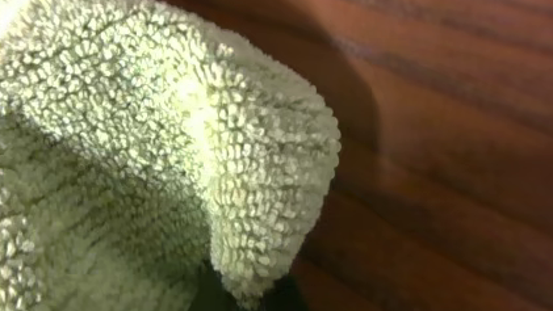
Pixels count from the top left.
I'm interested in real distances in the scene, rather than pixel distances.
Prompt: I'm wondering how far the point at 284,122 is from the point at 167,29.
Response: Best guess: 3.4 centimeters.

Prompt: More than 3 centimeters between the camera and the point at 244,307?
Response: Yes

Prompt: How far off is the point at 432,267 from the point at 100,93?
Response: roughly 8.5 centimeters

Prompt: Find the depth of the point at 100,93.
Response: Looks like 9.7 centimeters.

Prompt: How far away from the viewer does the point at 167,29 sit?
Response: 9.2 centimeters, roughly.

